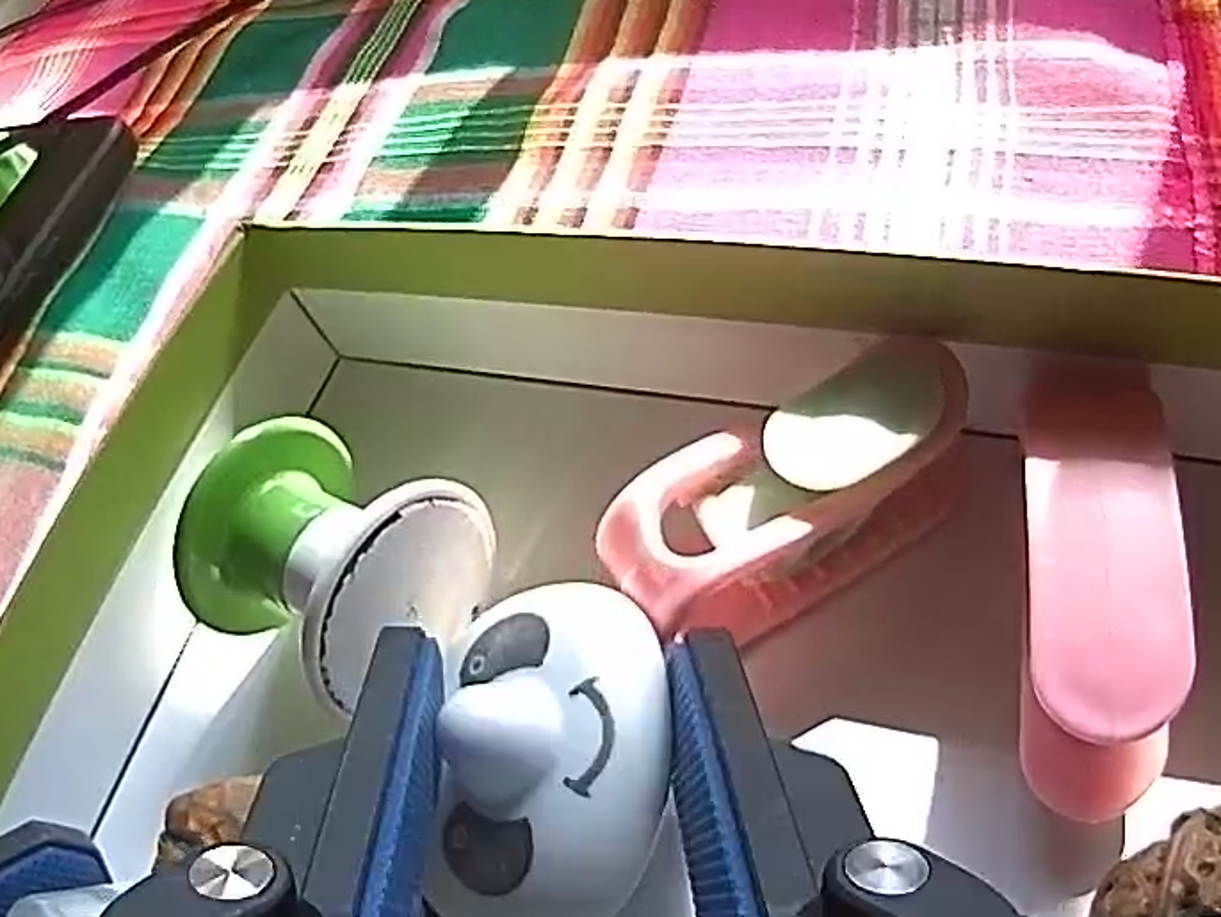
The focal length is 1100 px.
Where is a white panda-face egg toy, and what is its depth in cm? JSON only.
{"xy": [554, 722], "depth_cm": 11.2}
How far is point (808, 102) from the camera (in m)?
0.195
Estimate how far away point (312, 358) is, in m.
0.187
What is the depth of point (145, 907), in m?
0.074
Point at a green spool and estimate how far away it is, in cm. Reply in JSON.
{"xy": [287, 465], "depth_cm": 14.7}
